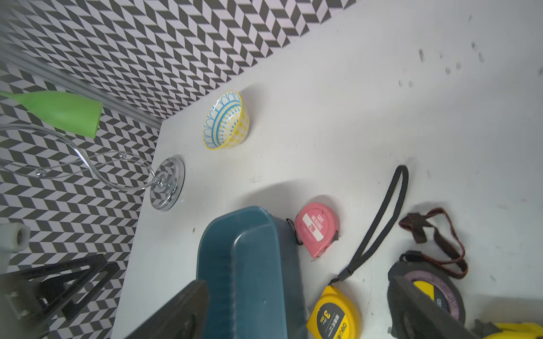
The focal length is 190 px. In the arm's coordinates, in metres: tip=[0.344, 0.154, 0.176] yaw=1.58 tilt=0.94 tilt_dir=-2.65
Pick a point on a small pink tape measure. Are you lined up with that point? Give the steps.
Small pink tape measure: at (317, 221)
Spot straight below the gripper: (361, 262)
Offset right in the picture: about -0.046 m
Offset up in the picture: about 0.046 m
Picture right, in the arm's axes = (cos(yaw), sin(yaw)) = (cos(1.58), sin(1.58)) = (-0.009, 1.000)
Picture up, in the arm's axes = (-sin(yaw), cos(yaw)) = (-1.000, -0.009)
Move = offset right * picture right + offset up * picture up = -0.046 * (-0.009, 1.000) + 0.046 * (-1.000, -0.009) = (-0.046, -0.046) m
Goal = tip + move = (0.344, 0.154) + (-0.046, -0.046) = (0.298, 0.108) m
Distance to move = sqrt((-0.046)^2 + (-0.046)^2) = 0.065 m
Lined up (within 0.02 m)? 0.065 >= 0.02, so no
